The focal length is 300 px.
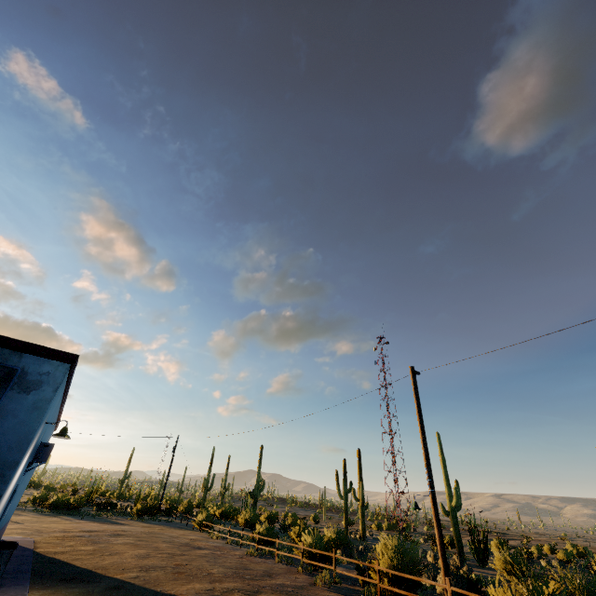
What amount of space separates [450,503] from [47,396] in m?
33.6

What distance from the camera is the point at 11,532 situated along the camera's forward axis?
53.9ft

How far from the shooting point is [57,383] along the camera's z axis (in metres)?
7.38

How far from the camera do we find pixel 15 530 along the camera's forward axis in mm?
17125

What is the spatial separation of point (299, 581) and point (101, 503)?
1468 inches

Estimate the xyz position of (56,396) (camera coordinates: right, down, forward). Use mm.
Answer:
(-6370, 2590, 7855)

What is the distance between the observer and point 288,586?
34.7 ft

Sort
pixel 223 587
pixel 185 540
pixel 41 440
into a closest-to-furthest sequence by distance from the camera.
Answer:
pixel 223 587
pixel 41 440
pixel 185 540

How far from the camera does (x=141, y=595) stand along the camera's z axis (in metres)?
7.88

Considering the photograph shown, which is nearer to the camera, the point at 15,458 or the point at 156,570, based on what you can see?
the point at 15,458

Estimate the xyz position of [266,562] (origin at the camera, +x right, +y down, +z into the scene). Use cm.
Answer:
(-157, 1334, 1500)

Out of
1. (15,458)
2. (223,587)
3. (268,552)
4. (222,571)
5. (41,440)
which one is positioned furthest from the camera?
(268,552)

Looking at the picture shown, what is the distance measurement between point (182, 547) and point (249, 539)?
22.5 feet

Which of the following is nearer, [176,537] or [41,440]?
[41,440]

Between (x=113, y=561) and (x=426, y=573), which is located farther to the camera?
(x=426, y=573)

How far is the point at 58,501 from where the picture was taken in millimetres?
30766

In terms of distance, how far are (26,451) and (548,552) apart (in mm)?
79623

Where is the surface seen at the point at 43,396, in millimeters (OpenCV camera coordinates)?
(-6090, 2349, 7125)

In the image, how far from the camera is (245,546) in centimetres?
2133

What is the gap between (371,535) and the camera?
4262 centimetres

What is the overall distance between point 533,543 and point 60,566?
374 ft

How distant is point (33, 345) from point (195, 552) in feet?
46.9

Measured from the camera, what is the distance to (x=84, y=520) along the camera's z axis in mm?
26688
